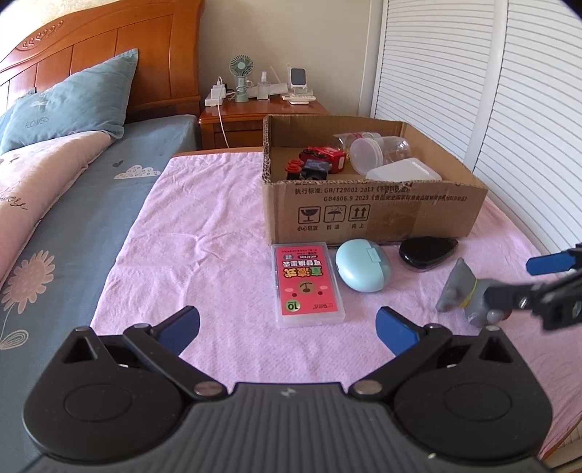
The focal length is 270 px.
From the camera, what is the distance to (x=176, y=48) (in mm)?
796

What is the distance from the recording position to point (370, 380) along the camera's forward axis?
6.3 cm

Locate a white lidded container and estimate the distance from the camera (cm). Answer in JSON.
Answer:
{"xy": [404, 173], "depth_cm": 29.6}

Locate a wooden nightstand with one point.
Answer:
(262,113)

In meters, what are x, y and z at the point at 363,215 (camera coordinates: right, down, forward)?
(0.072, -0.027, 0.253)

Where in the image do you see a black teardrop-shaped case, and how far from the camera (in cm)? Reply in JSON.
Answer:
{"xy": [427, 251], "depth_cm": 26.2}

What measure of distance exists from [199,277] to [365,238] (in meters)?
0.169

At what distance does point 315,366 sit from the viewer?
18.3 cm

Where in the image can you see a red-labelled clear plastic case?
(307, 284)

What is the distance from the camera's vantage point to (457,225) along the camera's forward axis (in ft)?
0.898

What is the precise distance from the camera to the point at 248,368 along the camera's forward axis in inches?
7.13

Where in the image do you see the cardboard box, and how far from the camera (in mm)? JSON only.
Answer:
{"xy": [364, 215], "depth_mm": 253}

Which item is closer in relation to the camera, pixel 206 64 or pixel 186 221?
pixel 186 221

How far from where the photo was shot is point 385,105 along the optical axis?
1.109 metres

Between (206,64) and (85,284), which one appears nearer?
(85,284)

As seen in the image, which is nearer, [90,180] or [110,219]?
[110,219]

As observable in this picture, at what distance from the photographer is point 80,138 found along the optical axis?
577 mm

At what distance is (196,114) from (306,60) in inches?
22.84

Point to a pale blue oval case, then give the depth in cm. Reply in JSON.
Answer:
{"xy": [362, 267], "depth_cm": 23.2}

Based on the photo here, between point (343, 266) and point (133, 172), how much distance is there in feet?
1.968

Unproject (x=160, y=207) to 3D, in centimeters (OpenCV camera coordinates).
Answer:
(-16.8, -4.8, 32.7)

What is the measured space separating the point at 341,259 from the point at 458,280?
0.107 m

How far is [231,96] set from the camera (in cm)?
102.5
